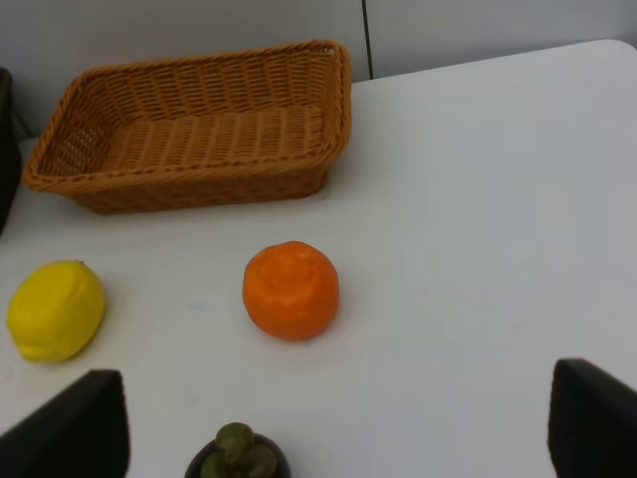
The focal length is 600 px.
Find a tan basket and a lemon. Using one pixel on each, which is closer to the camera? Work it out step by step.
Tan basket: pixel (190, 183), depth ≈ 49.8 cm
Lemon: pixel (56, 310), depth ≈ 43.8 cm
Comparison: 43.8 < 49.8
Closer to the camera: lemon
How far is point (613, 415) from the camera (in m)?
0.095
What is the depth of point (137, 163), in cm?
62.8
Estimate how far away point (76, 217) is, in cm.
57.7
